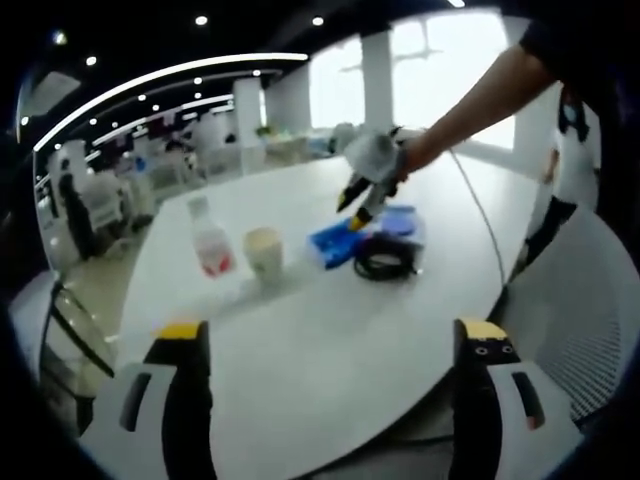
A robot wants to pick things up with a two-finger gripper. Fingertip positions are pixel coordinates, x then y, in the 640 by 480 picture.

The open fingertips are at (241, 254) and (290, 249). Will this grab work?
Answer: Yes

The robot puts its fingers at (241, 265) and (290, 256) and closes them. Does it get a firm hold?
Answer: Yes

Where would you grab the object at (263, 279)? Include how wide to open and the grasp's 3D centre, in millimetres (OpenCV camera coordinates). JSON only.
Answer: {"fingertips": [[241, 259], [287, 247]], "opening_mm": 82, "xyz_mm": [-108, 31, 348]}

